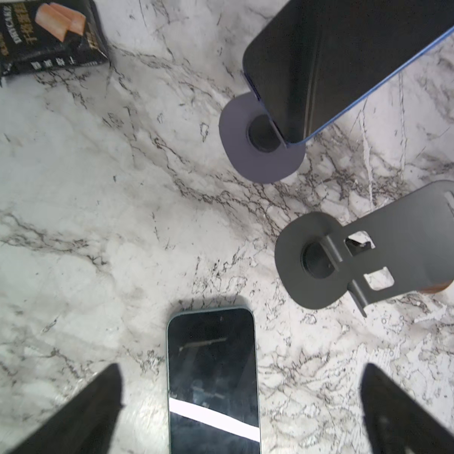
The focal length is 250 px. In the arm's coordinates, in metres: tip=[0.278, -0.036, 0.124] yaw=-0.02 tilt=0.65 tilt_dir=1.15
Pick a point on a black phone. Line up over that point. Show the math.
Black phone: at (210, 338)
Where the gripper would land: (197, 318)
Error right in the image ≈ 0.010 m
Error up in the image ≈ -0.014 m
Image right, in the arm's axes = (cos(yaw), sin(yaw)) = (cos(-0.02), sin(-0.02)) = (1.000, -0.020)
Image up, in the arm's axes = (-sin(yaw), cos(yaw)) = (0.020, 1.000)
Move = error right · image right + error up · image up = 0.010 · (1.000, -0.020) + (-0.014) · (0.020, 1.000) = (0.010, -0.014) m
New position = tip + move = (0.278, -0.036) + (0.010, -0.014) = (0.288, -0.050) m
Length of the move = √(0.010² + (-0.014)²) = 0.017 m
Already lined up (within 0.02 m)? 0.017 < 0.02, so yes
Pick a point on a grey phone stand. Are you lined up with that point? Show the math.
Grey phone stand: at (429, 243)
Where the gripper would land: (197, 318)
Error right in the image ≈ 0.125 m
Error up in the image ≈ 0.051 m
Image right, in the arm's axes = (cos(yaw), sin(yaw)) = (cos(-0.02), sin(-0.02)) = (1.000, -0.020)
Image up, in the arm's axes = (-sin(yaw), cos(yaw)) = (0.020, 1.000)
Move = error right · image right + error up · image up = 0.125 · (1.000, -0.020) + 0.051 · (0.020, 1.000) = (0.126, 0.048) m
New position = tip + move = (0.278, -0.036) + (0.126, 0.048) = (0.404, 0.012) m
Length of the move = √(0.126² + 0.048²) = 0.135 m
Lined up (within 0.02 m)? 0.135 ≥ 0.02, so no
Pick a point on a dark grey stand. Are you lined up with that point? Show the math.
Dark grey stand: at (265, 161)
Where the gripper would land: (197, 318)
Error right in the image ≈ 0.059 m
Error up in the image ≈ 0.126 m
Image right, in the arm's axes = (cos(yaw), sin(yaw)) = (cos(-0.02), sin(-0.02)) = (1.000, -0.020)
Image up, in the arm's axes = (-sin(yaw), cos(yaw)) = (0.020, 1.000)
Move = error right · image right + error up · image up = 0.059 · (1.000, -0.020) + 0.126 · (0.020, 1.000) = (0.062, 0.125) m
New position = tip + move = (0.278, -0.036) + (0.062, 0.125) = (0.340, 0.089) m
Length of the move = √(0.062² + 0.125²) = 0.140 m
Lined up (within 0.02 m)? 0.140 ≥ 0.02, so no
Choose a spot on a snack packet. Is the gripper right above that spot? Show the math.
Snack packet: at (43, 35)
Where the gripper would land: (197, 318)
Error right in the image ≈ -0.113 m
Error up in the image ≈ 0.188 m
Image right, in the arm's axes = (cos(yaw), sin(yaw)) = (cos(-0.02), sin(-0.02)) = (1.000, -0.020)
Image up, in the arm's axes = (-sin(yaw), cos(yaw)) = (0.020, 1.000)
Move = error right · image right + error up · image up = -0.113 · (1.000, -0.020) + 0.188 · (0.020, 1.000) = (-0.109, 0.190) m
New position = tip + move = (0.278, -0.036) + (-0.109, 0.190) = (0.169, 0.154) m
Length of the move = √((-0.109)² + 0.190²) = 0.219 m
Lined up (within 0.02 m)? 0.219 ≥ 0.02, so no
